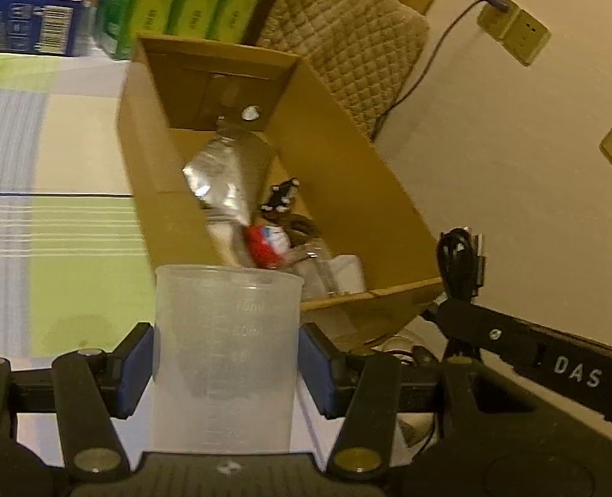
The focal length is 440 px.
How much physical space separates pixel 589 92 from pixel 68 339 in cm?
84.8

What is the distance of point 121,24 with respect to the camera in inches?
20.74

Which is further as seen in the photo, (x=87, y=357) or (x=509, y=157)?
(x=509, y=157)

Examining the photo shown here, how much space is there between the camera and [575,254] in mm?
696

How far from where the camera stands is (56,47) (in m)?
0.499

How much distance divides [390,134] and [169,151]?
83.8 cm

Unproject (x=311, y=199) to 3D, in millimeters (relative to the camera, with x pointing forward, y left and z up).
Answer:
(535, -7, 59)

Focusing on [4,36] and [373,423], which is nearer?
[373,423]

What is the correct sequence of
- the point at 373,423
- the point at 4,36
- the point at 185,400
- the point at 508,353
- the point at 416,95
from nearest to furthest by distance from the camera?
the point at 373,423 → the point at 185,400 → the point at 508,353 → the point at 4,36 → the point at 416,95

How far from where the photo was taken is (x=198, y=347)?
0.132 m

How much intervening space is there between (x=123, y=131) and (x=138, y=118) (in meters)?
0.076

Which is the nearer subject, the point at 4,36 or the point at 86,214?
the point at 86,214

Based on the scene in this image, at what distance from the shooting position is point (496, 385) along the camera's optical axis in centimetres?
8.9

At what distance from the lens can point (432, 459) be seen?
0.063 meters

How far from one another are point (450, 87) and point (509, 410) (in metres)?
0.948

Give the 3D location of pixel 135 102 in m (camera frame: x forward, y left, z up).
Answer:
(0.396, 0.164, 0.144)

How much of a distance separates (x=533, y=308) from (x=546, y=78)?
16.90 inches

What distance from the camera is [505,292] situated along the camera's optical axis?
825mm

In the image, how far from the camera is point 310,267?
371 millimetres

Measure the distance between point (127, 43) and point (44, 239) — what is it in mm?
354

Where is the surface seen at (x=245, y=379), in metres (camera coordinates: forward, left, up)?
(0.134, 0.018, -0.041)

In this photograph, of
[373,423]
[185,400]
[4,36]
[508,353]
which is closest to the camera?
[373,423]

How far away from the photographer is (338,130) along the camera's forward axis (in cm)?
48.3
